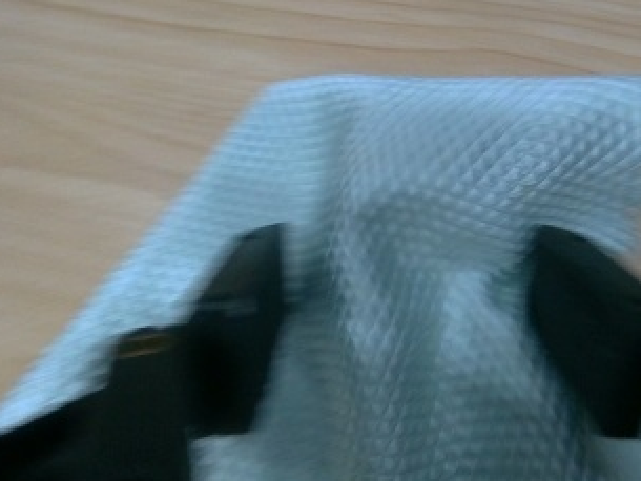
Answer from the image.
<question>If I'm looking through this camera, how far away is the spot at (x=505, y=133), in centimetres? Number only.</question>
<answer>8.9</answer>
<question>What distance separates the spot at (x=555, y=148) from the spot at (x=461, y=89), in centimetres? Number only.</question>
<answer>2.5</answer>
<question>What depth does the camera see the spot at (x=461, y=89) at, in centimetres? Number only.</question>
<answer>9.9</answer>
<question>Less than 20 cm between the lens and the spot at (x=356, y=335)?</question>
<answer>Yes.</answer>
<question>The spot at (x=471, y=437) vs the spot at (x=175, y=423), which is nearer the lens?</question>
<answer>spot at (x=175, y=423)</answer>
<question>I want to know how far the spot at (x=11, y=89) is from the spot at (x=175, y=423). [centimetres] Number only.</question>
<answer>14.2</answer>
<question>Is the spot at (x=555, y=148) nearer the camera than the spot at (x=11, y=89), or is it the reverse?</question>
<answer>spot at (x=555, y=148)</answer>
